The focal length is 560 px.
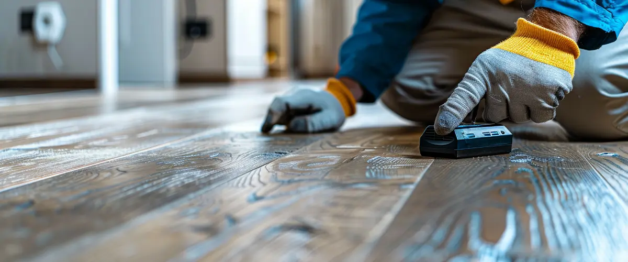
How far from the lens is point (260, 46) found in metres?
5.54

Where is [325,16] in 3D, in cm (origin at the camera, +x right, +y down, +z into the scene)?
(17, -161, 790)

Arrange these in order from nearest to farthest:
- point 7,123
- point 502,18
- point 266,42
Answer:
1. point 502,18
2. point 7,123
3. point 266,42

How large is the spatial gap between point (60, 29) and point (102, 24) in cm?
31

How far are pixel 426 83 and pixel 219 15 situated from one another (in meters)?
3.91

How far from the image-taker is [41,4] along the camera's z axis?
325 cm

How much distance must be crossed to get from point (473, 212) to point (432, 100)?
2.63 ft

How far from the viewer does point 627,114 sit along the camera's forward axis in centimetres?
102

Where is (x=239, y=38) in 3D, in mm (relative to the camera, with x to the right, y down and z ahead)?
(-681, -843, 5137)

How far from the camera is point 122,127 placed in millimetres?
1275

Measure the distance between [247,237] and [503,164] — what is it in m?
0.43

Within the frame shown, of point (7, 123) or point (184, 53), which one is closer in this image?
point (7, 123)

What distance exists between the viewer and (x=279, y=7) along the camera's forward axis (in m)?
6.69

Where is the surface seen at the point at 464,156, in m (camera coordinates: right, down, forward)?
(0.20, 0.03, 0.75)

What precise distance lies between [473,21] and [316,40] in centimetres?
681

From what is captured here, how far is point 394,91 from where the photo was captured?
1298 millimetres

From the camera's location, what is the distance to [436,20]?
1262 millimetres

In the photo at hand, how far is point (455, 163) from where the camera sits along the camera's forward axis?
71 cm

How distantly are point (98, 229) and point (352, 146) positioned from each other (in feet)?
1.79

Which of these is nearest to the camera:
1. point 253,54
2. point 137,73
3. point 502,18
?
point 502,18

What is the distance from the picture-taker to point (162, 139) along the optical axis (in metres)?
1.02

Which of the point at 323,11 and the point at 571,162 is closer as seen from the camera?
the point at 571,162

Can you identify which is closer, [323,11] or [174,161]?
[174,161]
